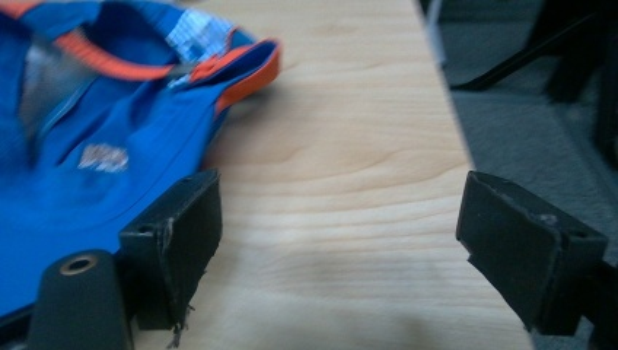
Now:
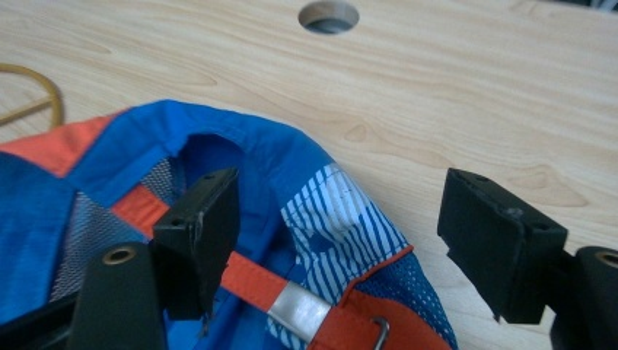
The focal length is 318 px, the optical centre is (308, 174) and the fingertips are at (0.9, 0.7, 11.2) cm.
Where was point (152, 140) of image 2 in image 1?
[76, 13]
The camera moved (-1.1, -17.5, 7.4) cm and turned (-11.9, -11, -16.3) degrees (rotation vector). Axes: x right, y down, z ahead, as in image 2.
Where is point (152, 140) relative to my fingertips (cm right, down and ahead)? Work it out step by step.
In image 1: (76, 13)
Lens distortion: small
With the camera's turn undone = (76, 13) rotated by (11.9, 11, 16.3) degrees = (195, -113)
Shift in y = -113 - 140 = -253 px
Pixels from centre = -113 - 174 = -287 px
Depth = (focal length * move down - pixels from centre * move ahead) / shift = (318 * (-17.5) - (-287) * 7.4) / (-253) = (-5565 - (-2123.8)) / (-253) = -3441.2 / (-253) = 13.6 cm
Right of the camera = (x - centre x) * depth / focal length = (152 - 308) * 13.6 / 318 = -6.7 cm
Down from the camera = (y - centre y) * depth / focal length = (140 - 174) * 13.6 / 318 = -1.5 cm
From the fingertips = (right, down, depth) - fingertips = (-6.7, -1.5, 13.6) - (0.9, 0.7, 11.2) = (-7.6, -2.2, 2.4) cm
Between the fingers? no
